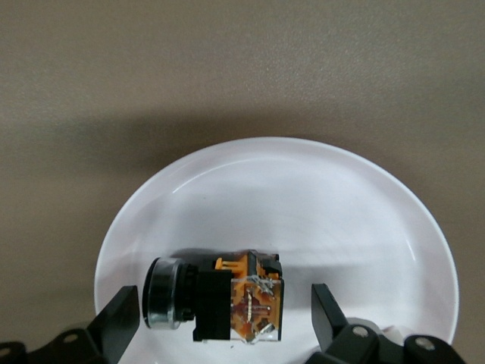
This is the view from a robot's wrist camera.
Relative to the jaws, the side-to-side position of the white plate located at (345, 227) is 0.064 meters to the right.
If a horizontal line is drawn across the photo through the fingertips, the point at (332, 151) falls above it.
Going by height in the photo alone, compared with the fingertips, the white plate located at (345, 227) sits higher.
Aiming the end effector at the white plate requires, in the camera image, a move up.
